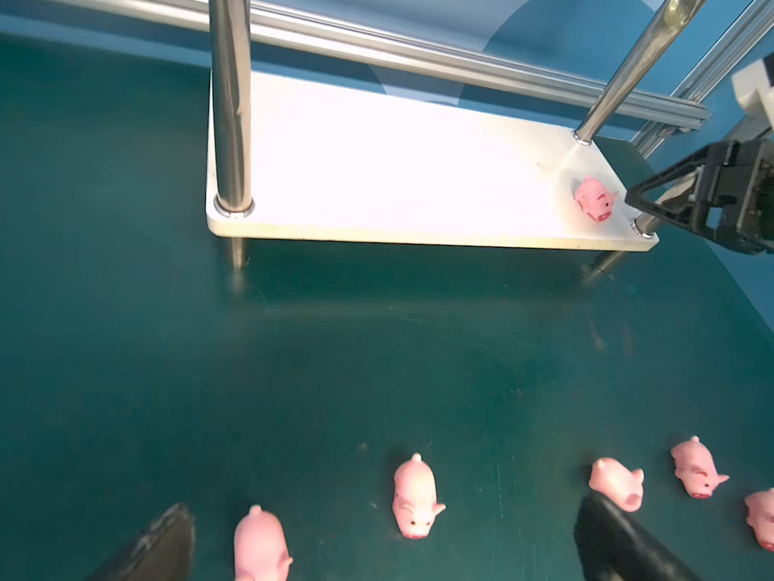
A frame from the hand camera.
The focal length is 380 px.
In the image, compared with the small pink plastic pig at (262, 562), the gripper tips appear higher.
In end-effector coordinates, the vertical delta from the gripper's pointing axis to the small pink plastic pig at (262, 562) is 0.14 meters down.
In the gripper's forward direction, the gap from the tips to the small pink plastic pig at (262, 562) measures 0.07 meters.
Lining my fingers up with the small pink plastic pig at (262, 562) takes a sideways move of 0.07 meters left.
